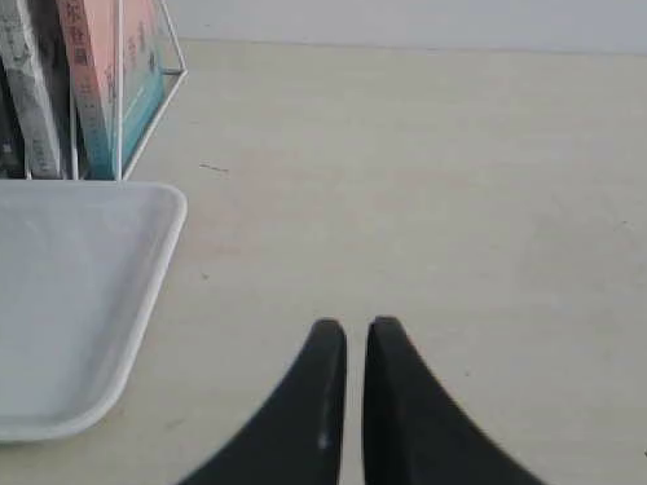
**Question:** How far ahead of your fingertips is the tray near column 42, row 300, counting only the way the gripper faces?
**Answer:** 21.5 cm

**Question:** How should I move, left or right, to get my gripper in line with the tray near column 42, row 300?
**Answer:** left

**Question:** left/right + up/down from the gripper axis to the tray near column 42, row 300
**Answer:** left by 17.5 cm, down by 10.8 cm

